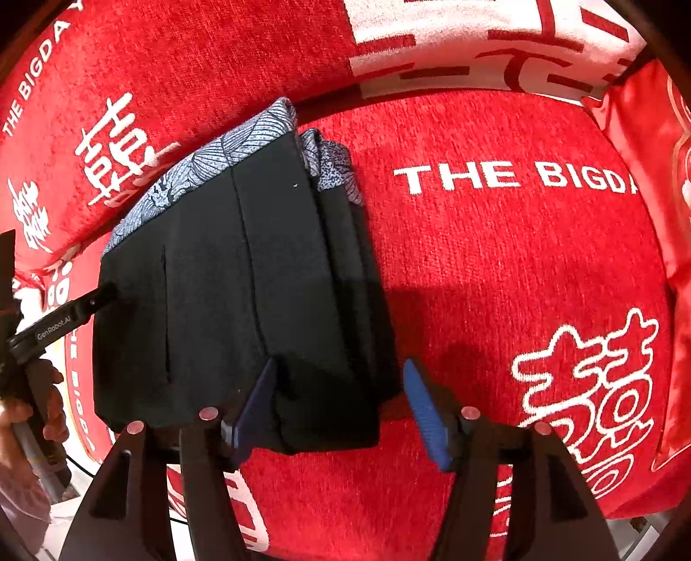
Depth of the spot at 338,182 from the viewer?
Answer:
roughly 13 centimetres
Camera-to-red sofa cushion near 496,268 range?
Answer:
roughly 14 centimetres
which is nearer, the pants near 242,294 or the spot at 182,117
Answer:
the pants near 242,294
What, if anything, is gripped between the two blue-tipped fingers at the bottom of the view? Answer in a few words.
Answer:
Nothing is gripped between them
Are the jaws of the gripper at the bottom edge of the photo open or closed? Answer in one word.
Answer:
Open
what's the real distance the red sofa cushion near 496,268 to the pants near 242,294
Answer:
roughly 15 centimetres
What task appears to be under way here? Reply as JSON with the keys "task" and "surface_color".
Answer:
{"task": "folding or handling a garment", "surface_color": "red"}
